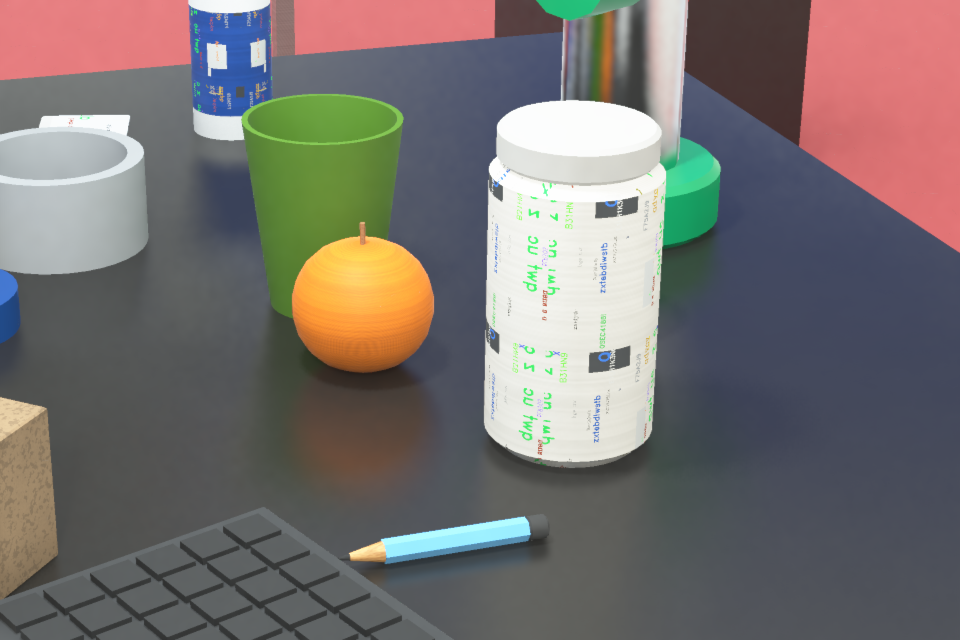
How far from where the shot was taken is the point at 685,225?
3.571 ft

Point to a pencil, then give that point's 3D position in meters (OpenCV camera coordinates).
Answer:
(453, 540), at (-0.010, 0.085, 0.792)

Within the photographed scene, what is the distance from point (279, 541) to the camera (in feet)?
2.525

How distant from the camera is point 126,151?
108.1 cm

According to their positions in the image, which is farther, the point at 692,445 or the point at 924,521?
the point at 692,445

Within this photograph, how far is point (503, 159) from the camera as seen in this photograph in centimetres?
82.6

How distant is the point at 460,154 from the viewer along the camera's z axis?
48.23 inches

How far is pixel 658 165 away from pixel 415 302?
0.142 meters

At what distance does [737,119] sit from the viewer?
4.249 feet

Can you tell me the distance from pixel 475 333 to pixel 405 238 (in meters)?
0.128

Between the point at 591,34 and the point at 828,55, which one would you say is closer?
the point at 591,34

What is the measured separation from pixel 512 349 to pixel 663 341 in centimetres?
15.6

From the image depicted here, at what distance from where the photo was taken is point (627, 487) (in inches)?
33.41

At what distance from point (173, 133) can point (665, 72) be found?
1.101 feet

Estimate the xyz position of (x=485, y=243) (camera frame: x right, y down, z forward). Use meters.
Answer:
(0.003, -0.041, 1.095)

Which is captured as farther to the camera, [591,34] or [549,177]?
[591,34]

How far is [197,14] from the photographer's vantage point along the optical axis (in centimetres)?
121.7

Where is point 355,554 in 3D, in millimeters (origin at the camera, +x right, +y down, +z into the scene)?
(-48, 90, 783)
